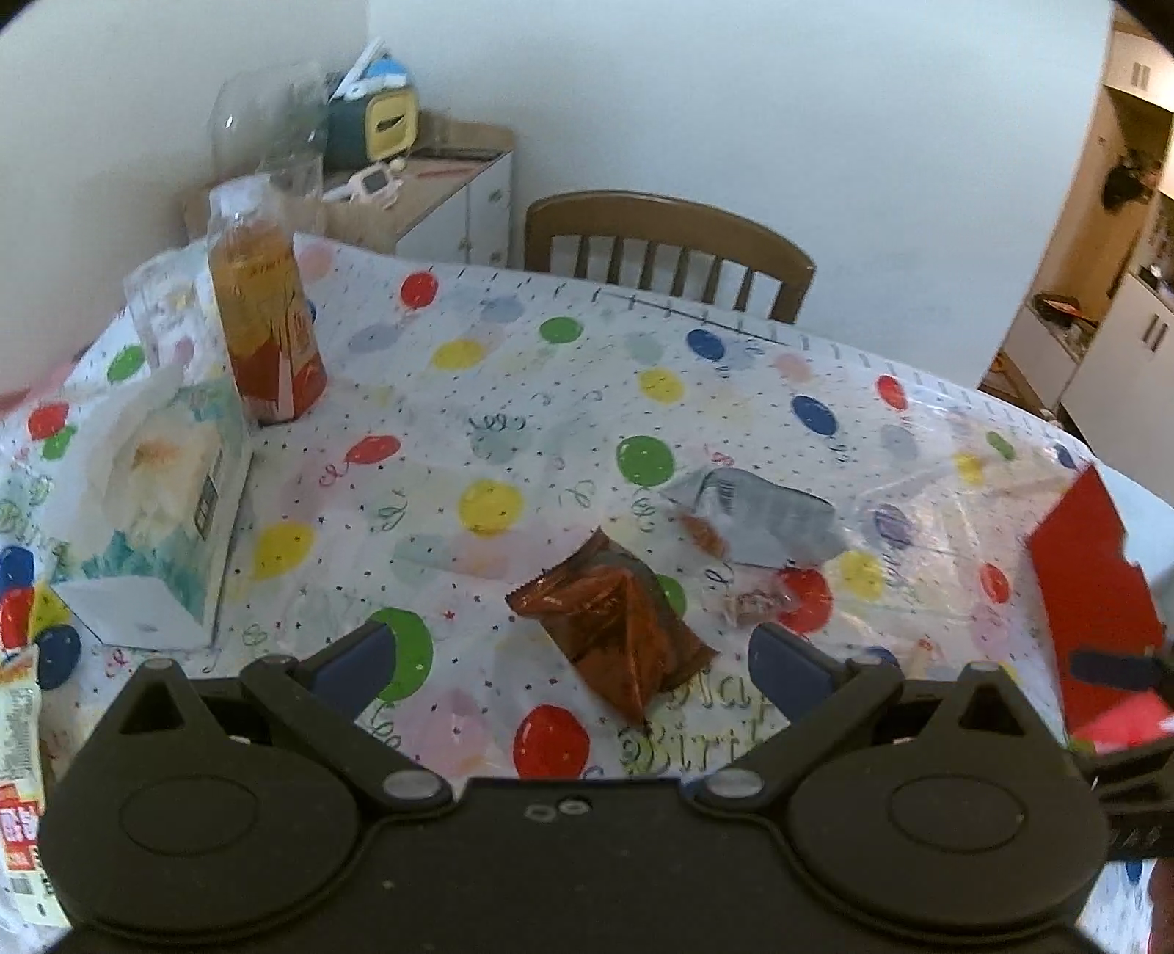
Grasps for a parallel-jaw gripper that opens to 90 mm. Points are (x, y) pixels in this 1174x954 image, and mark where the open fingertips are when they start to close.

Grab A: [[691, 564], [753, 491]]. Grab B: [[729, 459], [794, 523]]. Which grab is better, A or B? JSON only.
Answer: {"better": "A", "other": "finger_hits_object"}

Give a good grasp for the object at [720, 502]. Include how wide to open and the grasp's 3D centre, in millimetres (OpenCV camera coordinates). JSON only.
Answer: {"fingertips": [[674, 484], [740, 556]], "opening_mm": 67, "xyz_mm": [81, 11, 340]}

